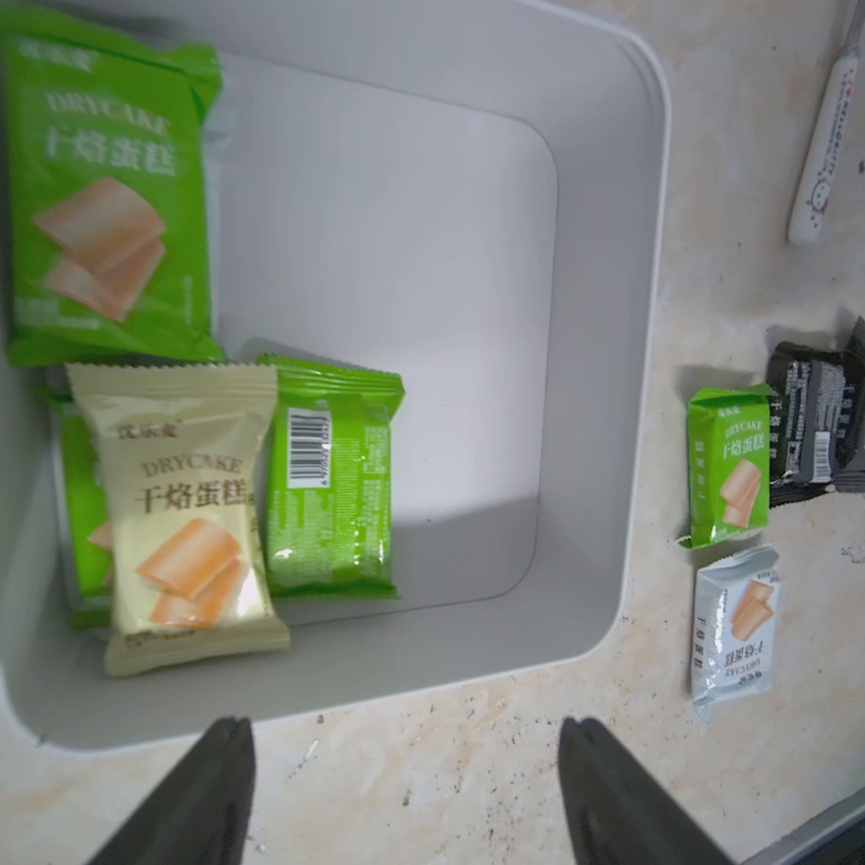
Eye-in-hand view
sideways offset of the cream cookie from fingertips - Left 6 cm
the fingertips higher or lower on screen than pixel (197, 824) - Higher
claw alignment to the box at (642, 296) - Right 9 cm; up 6 cm
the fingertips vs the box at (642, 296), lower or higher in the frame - Lower
